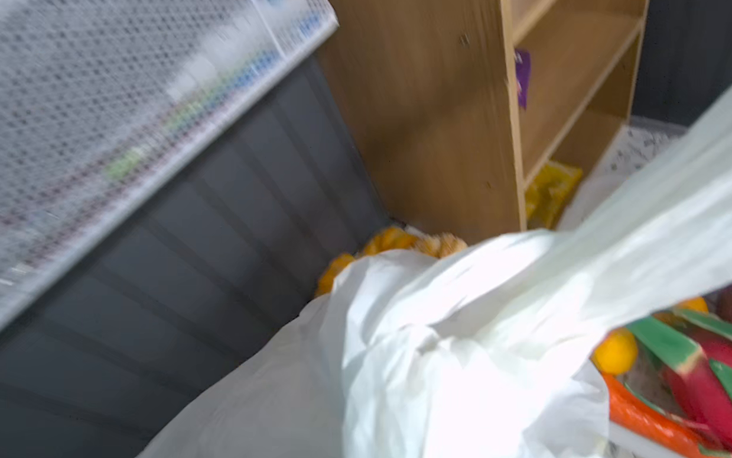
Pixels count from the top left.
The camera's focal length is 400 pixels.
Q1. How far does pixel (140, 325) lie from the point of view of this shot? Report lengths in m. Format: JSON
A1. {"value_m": 0.450}

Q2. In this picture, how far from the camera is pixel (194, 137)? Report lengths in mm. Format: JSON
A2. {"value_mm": 290}

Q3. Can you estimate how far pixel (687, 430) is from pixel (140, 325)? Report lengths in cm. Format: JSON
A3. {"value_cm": 54.3}

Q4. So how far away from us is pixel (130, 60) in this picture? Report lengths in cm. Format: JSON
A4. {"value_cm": 27.1}

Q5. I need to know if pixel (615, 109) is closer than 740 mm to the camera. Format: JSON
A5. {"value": true}

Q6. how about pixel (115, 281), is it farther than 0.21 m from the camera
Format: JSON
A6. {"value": true}

